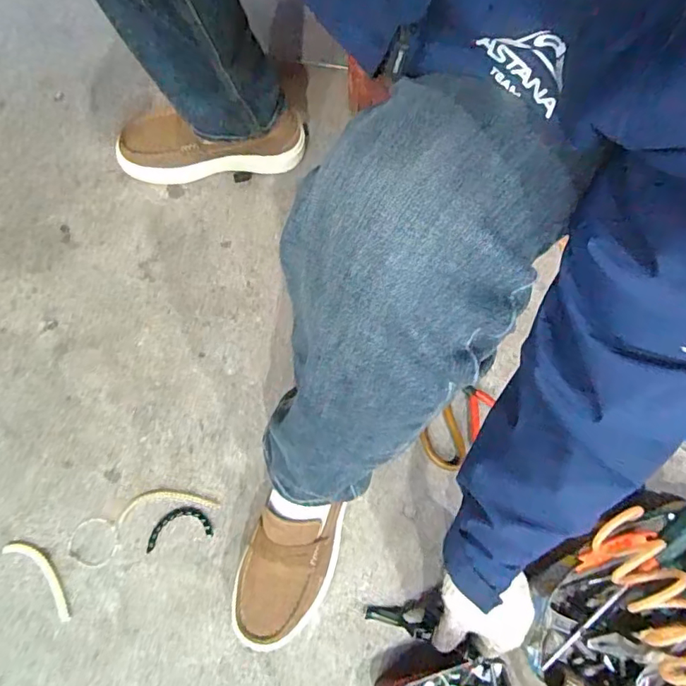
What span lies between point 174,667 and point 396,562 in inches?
11.44

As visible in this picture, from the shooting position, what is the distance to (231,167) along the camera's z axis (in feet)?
2.580

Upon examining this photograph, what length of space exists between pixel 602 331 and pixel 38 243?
2.534 feet

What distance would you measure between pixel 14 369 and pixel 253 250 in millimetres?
367

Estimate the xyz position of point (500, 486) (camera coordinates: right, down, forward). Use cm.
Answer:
(13.0, 11.8, 42.0)

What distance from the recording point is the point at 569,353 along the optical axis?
29.2cm

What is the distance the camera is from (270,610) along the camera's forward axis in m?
0.574

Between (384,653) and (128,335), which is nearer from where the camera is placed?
(384,653)

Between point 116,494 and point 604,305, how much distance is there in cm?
61.9

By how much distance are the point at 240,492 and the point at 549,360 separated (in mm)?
482

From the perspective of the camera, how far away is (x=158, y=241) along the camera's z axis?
761mm

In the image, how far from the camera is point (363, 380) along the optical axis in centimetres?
27.0

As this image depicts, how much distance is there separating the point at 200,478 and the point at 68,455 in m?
0.177

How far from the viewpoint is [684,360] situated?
0.253 meters

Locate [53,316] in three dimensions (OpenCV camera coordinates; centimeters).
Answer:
(-41.0, -3.8, 72.6)

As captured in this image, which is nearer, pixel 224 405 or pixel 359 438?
pixel 359 438

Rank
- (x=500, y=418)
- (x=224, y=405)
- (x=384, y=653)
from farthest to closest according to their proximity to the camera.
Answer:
(x=224, y=405) → (x=384, y=653) → (x=500, y=418)

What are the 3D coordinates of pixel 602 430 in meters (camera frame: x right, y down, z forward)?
(0.150, 0.051, 0.295)

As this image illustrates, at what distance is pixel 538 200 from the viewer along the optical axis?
230mm

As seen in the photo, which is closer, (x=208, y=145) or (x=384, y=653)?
(x=384, y=653)

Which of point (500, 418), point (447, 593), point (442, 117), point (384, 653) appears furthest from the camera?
point (384, 653)

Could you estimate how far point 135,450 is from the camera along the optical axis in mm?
676

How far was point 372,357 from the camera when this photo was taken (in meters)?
0.249
